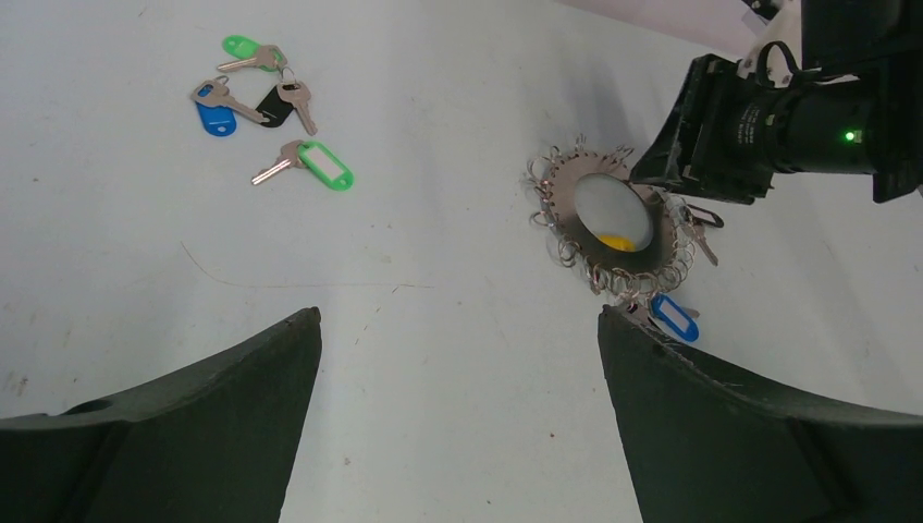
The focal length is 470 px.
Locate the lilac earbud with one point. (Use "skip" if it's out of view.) skip
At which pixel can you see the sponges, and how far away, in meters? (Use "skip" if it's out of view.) skip
Give a pixel on a blue tag, and its distance along the optical axis in meters. (Use "skip" if it's out of view.) (214, 118), 0.340 m
Locate a green tag with one point. (Use "skip" if it's out of view.) (242, 47)
